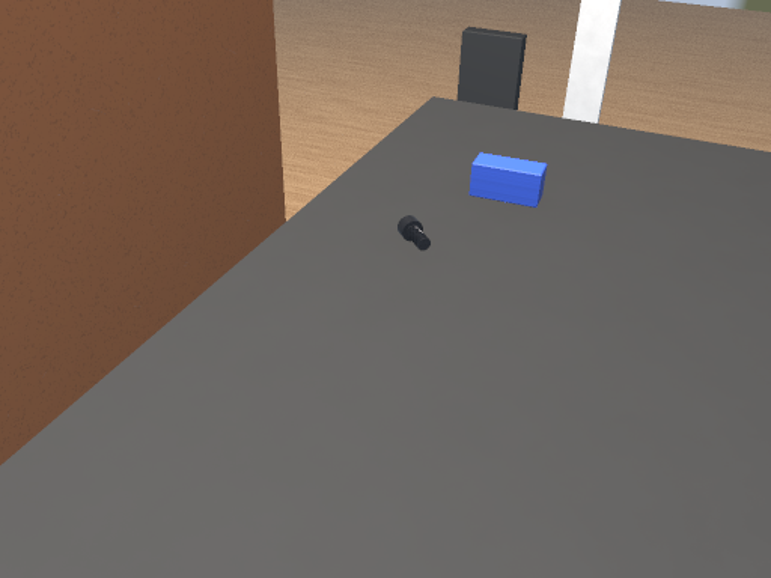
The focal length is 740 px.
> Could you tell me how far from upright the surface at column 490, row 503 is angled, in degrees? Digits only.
90
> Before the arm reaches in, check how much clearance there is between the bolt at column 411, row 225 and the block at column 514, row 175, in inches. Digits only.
5
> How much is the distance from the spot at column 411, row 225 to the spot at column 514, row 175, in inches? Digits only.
6
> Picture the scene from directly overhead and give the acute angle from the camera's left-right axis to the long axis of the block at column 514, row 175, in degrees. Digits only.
21
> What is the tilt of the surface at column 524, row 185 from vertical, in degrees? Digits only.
0
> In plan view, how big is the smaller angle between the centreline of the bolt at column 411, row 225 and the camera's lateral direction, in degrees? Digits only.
68
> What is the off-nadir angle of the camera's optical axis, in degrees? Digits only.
56
